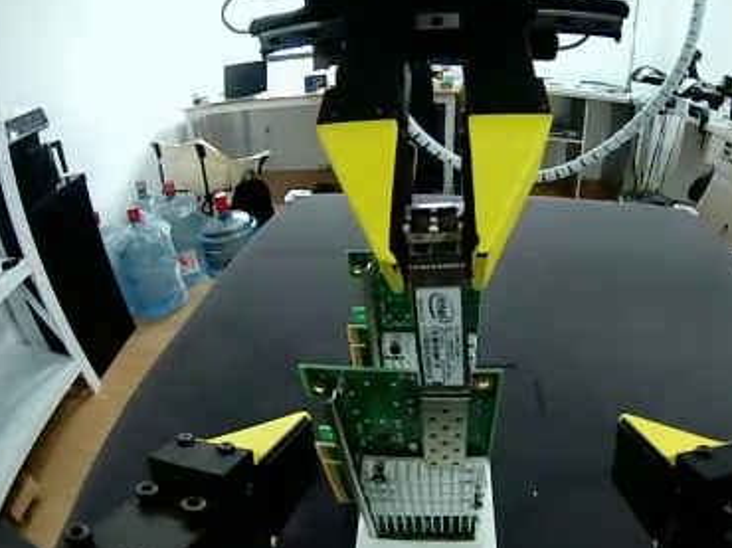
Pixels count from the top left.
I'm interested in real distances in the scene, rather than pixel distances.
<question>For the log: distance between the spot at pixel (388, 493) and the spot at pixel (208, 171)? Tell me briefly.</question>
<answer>Just about 2.02 m.</answer>
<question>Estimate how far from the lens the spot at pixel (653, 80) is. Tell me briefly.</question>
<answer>Looks like 1.75 m.</answer>
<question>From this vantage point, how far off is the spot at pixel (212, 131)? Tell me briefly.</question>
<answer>It's 2.86 m away.</answer>
